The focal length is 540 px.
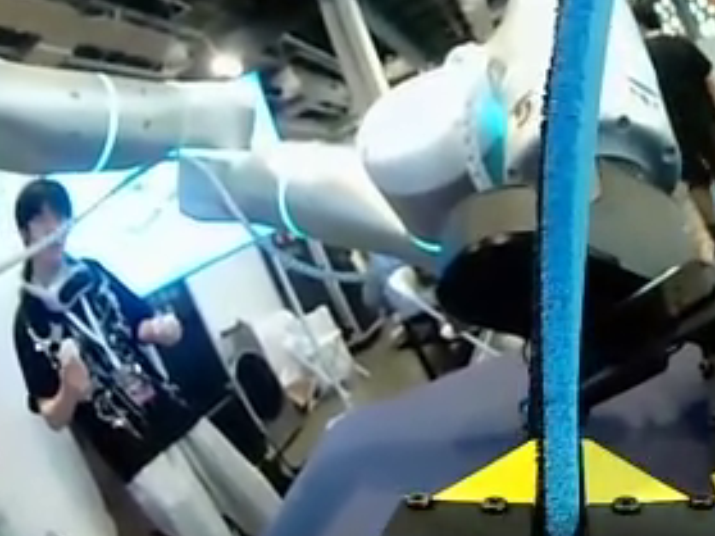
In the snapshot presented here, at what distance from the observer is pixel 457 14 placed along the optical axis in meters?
7.36

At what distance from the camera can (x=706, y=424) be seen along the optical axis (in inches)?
14.19

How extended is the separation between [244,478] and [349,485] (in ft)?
4.21

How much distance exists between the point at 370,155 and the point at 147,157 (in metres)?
0.33

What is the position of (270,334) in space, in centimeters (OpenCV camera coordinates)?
(-67.9, 49.0, 405.6)

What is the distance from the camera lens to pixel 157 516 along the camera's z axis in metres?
1.50

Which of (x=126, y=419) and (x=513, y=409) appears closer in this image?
(x=513, y=409)

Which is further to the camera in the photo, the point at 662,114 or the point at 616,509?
the point at 662,114

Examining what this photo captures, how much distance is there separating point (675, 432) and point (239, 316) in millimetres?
3610

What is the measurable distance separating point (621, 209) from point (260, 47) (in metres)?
7.21

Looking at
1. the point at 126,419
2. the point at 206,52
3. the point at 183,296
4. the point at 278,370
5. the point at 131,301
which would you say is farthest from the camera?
the point at 206,52

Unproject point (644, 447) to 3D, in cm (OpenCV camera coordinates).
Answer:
(22.9, 15.6, 38.7)

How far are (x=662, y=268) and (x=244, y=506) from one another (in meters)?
1.83

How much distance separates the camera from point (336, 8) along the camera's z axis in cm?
620.4

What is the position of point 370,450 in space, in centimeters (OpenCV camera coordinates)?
(0.6, 24.8, 72.4)

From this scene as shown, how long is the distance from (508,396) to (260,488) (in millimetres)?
1431

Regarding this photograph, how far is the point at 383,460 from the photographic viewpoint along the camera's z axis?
664mm

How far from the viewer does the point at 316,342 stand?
3.90 m

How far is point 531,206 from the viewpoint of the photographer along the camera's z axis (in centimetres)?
18.5

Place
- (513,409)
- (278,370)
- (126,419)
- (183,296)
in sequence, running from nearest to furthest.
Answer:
1. (513,409)
2. (126,419)
3. (183,296)
4. (278,370)

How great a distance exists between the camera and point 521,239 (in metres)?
0.18

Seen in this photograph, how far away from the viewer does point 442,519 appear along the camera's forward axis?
81 mm

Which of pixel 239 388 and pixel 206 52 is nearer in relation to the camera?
pixel 239 388
